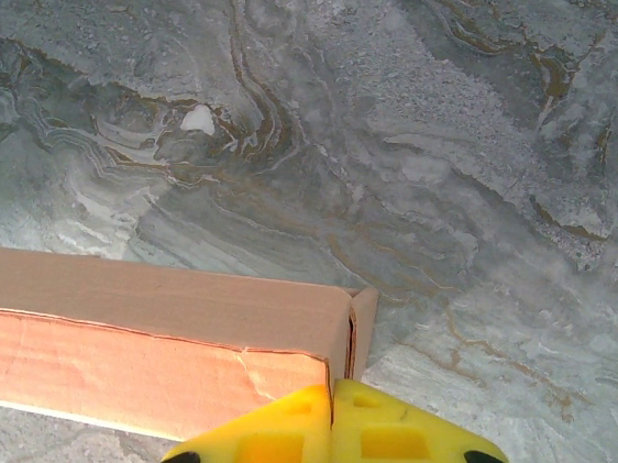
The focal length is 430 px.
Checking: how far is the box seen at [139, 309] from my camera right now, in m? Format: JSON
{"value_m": 0.109}
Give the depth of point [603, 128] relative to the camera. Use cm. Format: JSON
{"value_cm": 21.4}
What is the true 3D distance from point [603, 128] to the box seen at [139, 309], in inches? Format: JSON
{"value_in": 9.1}
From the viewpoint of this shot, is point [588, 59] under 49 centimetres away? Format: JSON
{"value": true}
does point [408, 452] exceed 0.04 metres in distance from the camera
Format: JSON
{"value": true}
